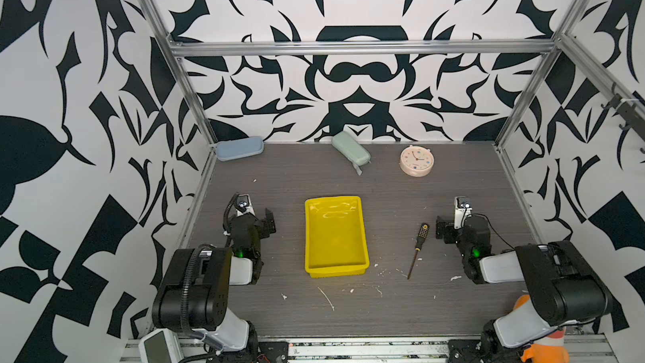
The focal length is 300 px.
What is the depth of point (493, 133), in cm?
124.8
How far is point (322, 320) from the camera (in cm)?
81.9
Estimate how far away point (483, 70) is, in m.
1.037
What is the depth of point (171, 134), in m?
1.003
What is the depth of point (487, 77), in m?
1.061
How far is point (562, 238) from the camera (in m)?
0.931
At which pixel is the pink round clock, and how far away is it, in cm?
(415, 161), 114.3 cm
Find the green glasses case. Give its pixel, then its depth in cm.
(358, 157), 115.4 cm
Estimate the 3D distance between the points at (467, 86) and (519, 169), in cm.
38.7
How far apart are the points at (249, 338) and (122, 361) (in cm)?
37.4
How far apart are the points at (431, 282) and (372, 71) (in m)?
0.704
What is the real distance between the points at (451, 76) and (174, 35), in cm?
91.4
